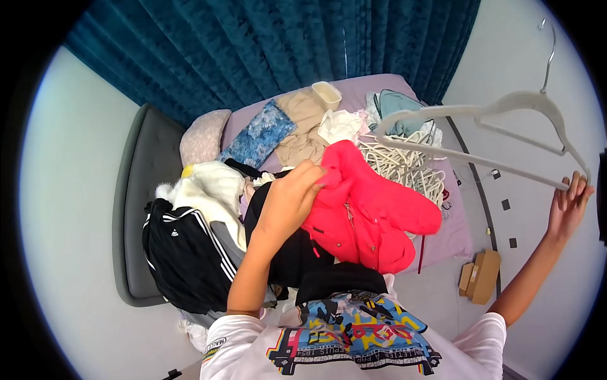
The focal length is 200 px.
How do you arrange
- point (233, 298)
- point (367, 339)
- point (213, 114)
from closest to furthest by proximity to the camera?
point (367, 339), point (233, 298), point (213, 114)

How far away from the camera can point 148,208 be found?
80.3cm

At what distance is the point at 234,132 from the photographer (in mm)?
1503

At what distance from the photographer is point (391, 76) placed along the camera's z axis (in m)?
1.37

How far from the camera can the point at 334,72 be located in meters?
1.38

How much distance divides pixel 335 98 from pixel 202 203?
3.696 feet

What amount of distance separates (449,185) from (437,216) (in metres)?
0.57

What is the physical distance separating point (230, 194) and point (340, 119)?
2.965 ft

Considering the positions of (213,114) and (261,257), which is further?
(213,114)

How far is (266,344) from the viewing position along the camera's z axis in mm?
224

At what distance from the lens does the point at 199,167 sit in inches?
44.73

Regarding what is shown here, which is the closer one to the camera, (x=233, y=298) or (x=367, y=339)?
(x=367, y=339)

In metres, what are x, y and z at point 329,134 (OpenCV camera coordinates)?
(0.090, -0.413, 1.245)

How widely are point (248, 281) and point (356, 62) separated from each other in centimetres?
163.5

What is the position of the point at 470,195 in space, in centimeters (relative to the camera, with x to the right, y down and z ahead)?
(150.1, -1.2, 145.1)

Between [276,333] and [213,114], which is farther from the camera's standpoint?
[213,114]

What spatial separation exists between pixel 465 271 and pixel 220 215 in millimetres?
1933

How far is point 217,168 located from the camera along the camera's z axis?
111.2cm

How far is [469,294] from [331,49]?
228.6 cm

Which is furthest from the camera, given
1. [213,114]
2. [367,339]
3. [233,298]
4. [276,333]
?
[213,114]

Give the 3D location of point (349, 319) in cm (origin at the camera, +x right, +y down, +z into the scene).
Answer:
(5.8, 21.3, 28.6)

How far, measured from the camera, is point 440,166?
46.22 inches

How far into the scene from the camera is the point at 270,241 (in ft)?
0.94
